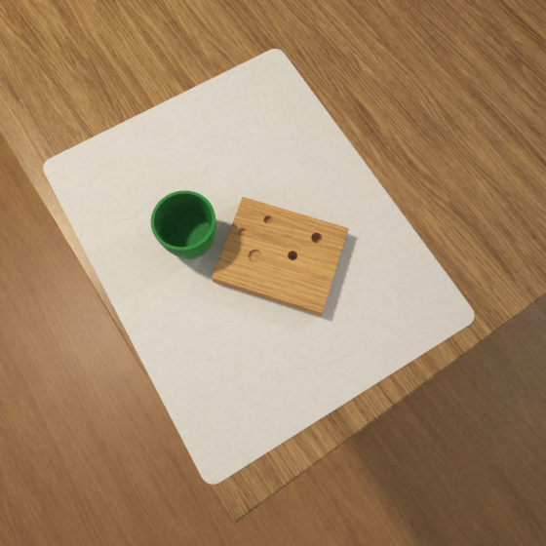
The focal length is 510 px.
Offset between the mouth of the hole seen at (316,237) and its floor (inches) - 0.4 inches
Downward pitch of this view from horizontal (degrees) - 72 deg
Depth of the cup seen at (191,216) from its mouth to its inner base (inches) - 1.6 inches
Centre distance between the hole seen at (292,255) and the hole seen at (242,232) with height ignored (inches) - 2.4 inches
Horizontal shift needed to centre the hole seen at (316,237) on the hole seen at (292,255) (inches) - 1.3 inches
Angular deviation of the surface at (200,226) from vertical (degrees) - 90 deg
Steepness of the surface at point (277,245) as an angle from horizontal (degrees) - 0 deg
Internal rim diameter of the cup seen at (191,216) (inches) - 2.3 inches
